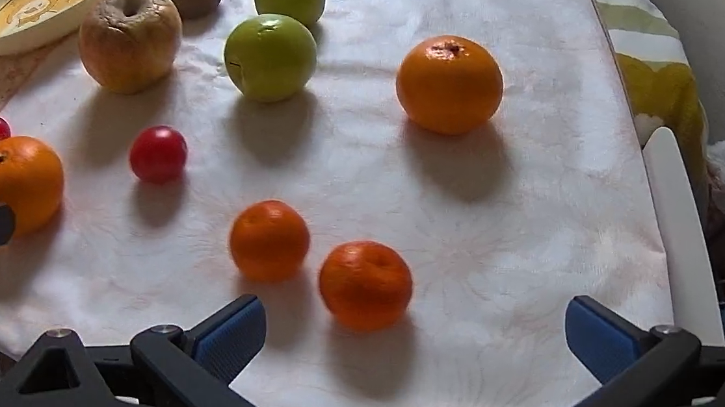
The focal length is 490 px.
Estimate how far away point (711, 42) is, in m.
0.829
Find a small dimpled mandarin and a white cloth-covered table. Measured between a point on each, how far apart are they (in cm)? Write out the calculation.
Small dimpled mandarin: at (366, 283), depth ≈ 18.5 cm
White cloth-covered table: at (472, 189), depth ≈ 25.6 cm
Gap across the image ≈ 6.1 cm
Depth gap = 25.6 - 18.5 = 7.1 cm
Total distance = √(gap across the image² + depth gap²) = √(6.1² + 7.1²) = 9.4 cm
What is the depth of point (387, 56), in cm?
32.4
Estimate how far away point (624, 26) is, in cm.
68.9
